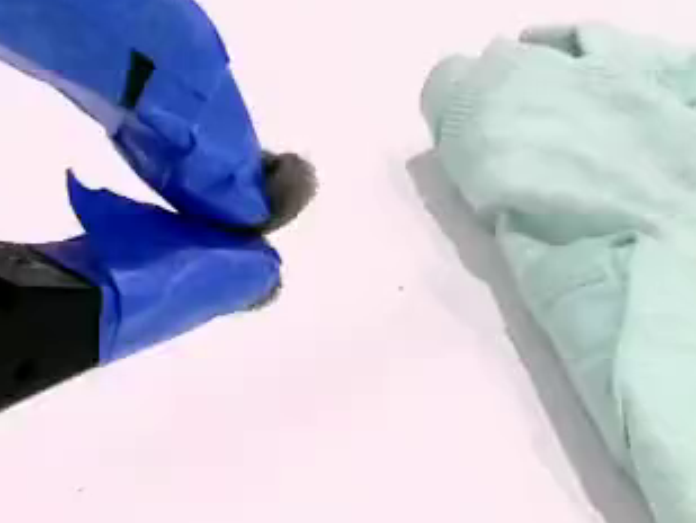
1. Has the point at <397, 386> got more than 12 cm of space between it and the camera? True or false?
true
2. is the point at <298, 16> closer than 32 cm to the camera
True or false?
false
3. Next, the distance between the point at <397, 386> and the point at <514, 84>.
9.2 cm
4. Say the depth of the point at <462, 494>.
15.4 cm
